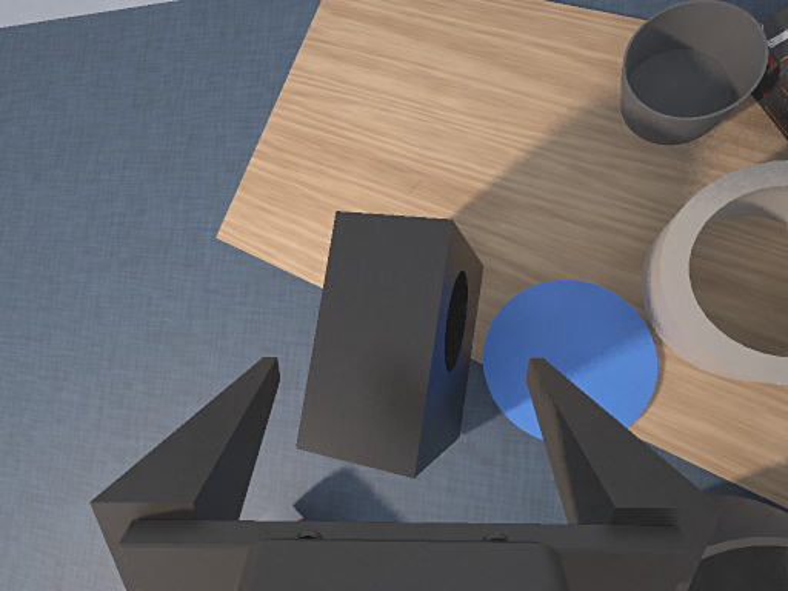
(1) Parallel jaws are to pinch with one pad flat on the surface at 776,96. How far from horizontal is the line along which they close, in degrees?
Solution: ~0°
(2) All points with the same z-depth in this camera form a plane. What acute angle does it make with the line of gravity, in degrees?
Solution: ~71°
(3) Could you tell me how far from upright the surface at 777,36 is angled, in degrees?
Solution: ~90°
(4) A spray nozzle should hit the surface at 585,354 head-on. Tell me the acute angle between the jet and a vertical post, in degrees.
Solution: ~0°
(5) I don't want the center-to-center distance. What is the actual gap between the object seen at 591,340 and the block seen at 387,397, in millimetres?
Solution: ~7 mm
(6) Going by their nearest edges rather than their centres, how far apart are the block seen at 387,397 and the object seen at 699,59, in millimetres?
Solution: ~111 mm
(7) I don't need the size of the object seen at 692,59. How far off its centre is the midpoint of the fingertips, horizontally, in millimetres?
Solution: ~193 mm
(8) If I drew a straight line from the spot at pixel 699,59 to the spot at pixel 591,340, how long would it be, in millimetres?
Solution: ~169 mm
